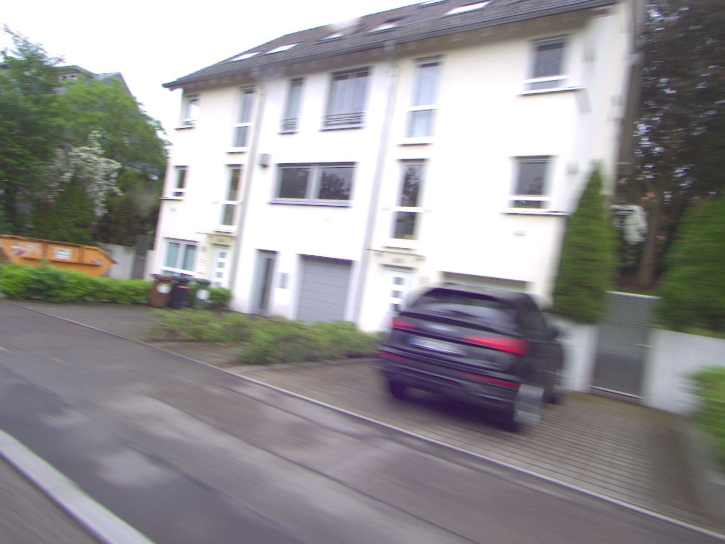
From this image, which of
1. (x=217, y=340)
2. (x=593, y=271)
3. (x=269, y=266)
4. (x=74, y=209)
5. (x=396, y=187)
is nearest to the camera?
(x=217, y=340)

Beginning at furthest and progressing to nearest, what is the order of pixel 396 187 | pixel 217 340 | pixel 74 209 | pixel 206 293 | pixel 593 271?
pixel 74 209, pixel 206 293, pixel 396 187, pixel 593 271, pixel 217 340

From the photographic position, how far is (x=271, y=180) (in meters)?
15.1

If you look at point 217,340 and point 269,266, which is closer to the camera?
point 217,340

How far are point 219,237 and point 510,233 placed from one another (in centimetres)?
1033

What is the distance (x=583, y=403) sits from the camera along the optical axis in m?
8.15

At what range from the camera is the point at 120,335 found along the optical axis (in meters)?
7.65

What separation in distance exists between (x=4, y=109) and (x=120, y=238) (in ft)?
19.8

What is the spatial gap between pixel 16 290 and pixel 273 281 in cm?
666

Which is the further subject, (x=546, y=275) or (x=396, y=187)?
(x=396, y=187)

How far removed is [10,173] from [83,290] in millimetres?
9505

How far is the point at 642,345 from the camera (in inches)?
352

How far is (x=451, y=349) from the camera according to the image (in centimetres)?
490

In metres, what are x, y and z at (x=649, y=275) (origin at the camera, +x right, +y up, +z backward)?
(15.83, -0.20, -24.71)

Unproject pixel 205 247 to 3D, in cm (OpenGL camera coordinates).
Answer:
(-579, 85, -1655)

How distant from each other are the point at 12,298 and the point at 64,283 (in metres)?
1.06

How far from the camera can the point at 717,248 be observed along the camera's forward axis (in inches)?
326

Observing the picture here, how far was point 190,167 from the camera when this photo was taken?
17.6 meters

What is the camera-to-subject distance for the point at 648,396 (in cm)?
880

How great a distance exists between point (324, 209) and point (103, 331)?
24.4 feet

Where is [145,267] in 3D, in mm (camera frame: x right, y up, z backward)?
(-8963, 175, -18434)

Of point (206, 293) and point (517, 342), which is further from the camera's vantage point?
point (206, 293)

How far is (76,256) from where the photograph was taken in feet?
50.1
